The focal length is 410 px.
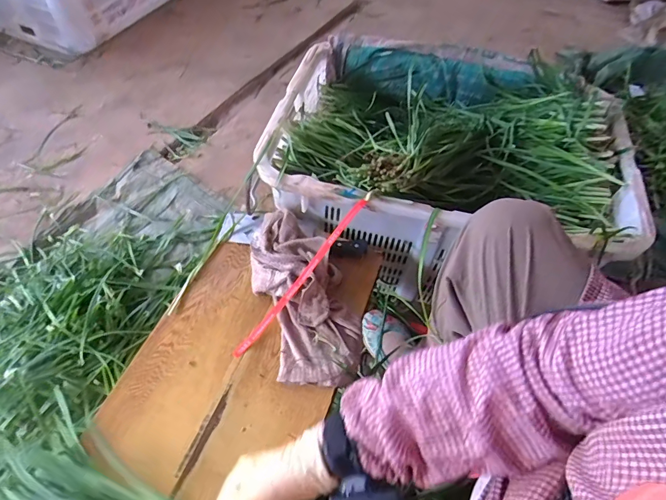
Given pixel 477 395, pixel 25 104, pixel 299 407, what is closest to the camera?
pixel 477 395

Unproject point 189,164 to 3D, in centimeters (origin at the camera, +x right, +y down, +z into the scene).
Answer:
(-44.2, -26.2, 125.2)

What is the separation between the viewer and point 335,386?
61.2cm

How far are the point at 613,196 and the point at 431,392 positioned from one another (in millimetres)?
602

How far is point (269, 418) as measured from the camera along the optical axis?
0.58 m

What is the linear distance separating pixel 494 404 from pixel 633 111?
1.49 m

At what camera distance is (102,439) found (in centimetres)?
53.8

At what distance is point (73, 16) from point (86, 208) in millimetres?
949

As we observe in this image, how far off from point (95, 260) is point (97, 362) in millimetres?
281

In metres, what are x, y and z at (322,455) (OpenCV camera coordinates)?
(-0.010, 0.199, 0.395)

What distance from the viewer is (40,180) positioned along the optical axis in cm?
115.9

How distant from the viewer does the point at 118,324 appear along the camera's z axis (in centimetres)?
87.7

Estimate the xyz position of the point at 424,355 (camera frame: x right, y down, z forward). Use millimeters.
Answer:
(94, 109, 419)

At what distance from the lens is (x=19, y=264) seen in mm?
974

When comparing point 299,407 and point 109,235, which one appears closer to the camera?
point 299,407

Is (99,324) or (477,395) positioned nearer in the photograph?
(477,395)

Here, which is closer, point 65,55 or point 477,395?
point 477,395

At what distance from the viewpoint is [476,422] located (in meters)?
0.35

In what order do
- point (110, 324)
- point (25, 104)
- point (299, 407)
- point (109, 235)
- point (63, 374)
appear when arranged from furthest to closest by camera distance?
1. point (25, 104)
2. point (109, 235)
3. point (110, 324)
4. point (63, 374)
5. point (299, 407)

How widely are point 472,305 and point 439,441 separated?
9.26 inches

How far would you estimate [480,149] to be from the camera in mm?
809

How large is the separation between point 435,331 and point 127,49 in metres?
1.73

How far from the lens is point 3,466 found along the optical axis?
50.2cm
